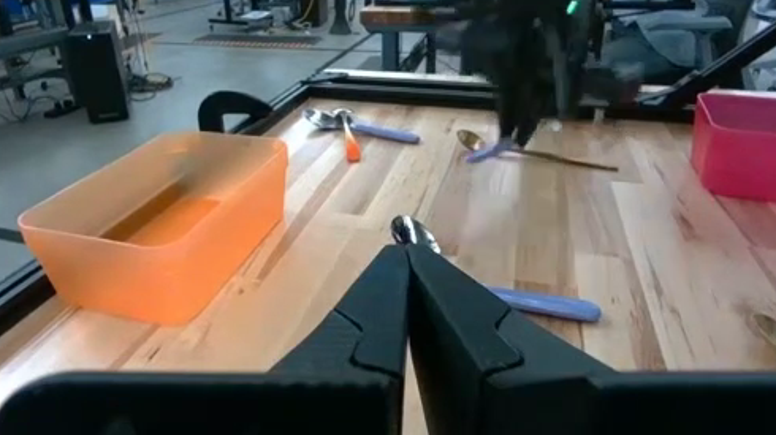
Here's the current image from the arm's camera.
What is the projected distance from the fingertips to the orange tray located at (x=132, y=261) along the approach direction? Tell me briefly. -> 18 cm or so.
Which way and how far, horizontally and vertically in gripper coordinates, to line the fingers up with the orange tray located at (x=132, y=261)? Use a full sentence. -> The gripper should go 15 cm to the left and 10 cm down.
